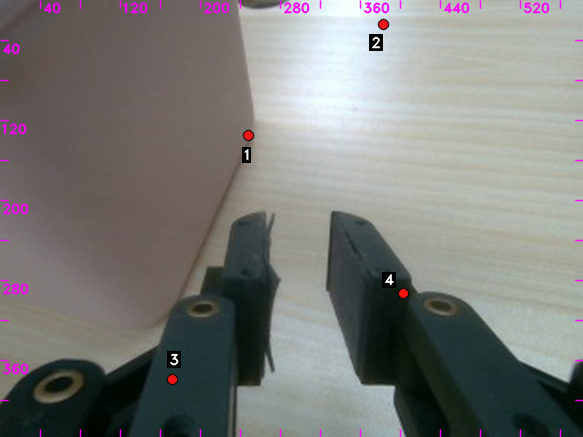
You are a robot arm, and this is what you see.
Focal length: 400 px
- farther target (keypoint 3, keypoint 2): keypoint 2
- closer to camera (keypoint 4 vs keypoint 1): keypoint 4
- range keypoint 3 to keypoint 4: 0.04 m
